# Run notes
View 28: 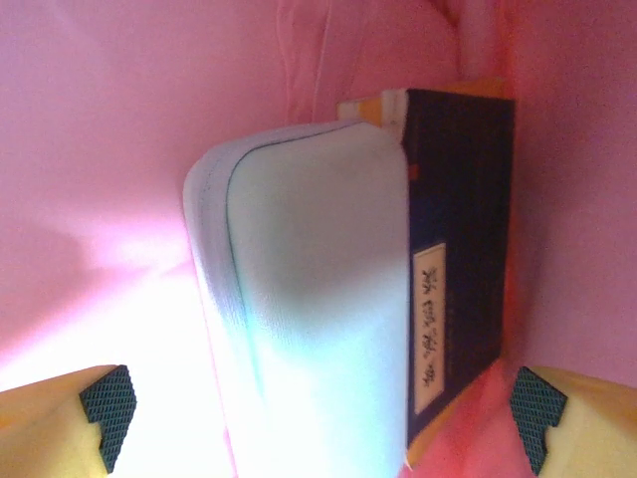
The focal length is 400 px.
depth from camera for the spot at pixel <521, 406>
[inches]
3.6 inches.
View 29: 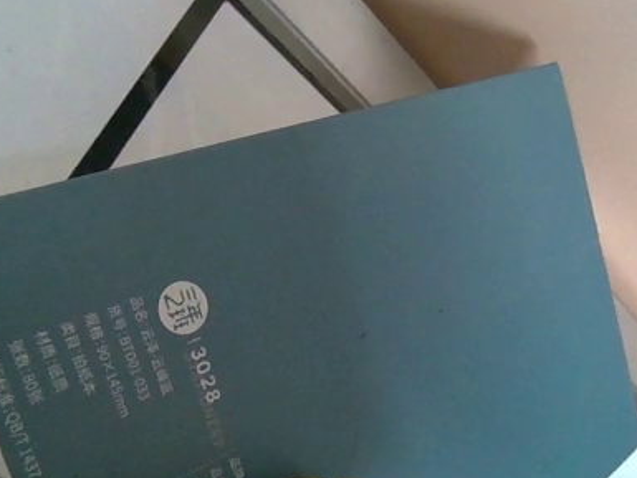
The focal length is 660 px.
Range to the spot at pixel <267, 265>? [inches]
3.7 inches.
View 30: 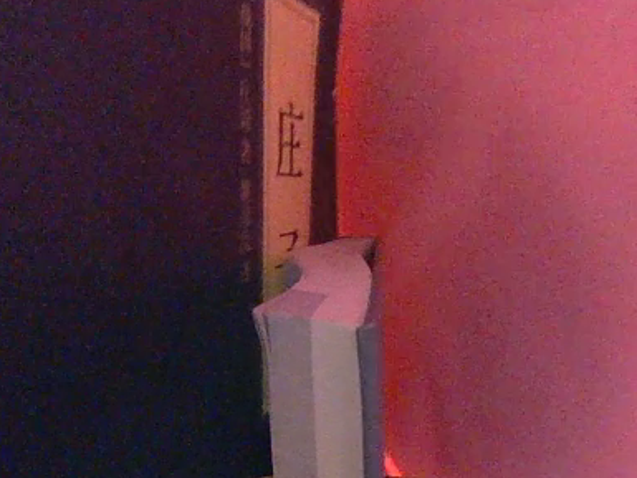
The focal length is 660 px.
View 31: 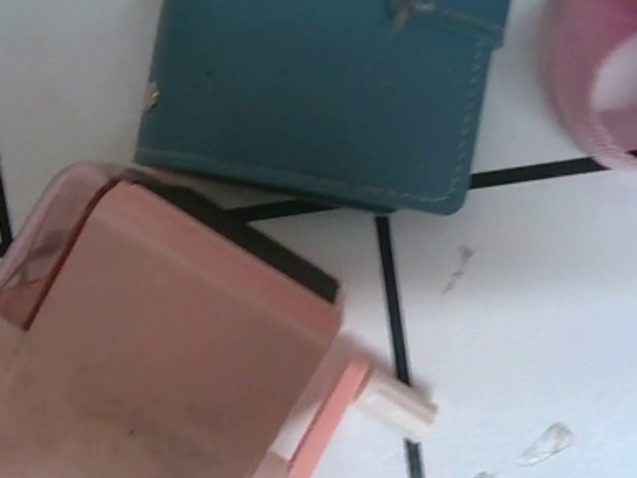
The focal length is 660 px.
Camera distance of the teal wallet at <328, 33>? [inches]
5.9 inches.
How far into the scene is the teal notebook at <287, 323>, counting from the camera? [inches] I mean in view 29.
3.7 inches.
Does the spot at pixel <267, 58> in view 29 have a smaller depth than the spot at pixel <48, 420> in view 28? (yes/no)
No.
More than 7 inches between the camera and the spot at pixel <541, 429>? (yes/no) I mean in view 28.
No.
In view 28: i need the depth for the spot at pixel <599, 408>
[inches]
2.7 inches.
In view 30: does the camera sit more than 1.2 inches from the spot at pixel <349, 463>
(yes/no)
Yes.
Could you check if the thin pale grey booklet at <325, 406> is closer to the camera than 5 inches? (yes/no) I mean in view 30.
Yes.
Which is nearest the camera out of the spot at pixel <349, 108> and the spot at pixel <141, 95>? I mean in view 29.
The spot at pixel <141, 95>.
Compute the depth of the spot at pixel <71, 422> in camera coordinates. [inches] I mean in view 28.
2.8 inches.
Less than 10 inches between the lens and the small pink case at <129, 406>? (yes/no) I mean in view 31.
Yes.
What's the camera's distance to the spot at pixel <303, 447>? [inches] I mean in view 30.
2.6 inches.
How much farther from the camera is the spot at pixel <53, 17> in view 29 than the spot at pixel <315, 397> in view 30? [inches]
1.0 inches.
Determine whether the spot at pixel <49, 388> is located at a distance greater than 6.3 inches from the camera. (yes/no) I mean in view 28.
No.
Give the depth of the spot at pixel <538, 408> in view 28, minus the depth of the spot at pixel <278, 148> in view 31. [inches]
-2.6 inches.
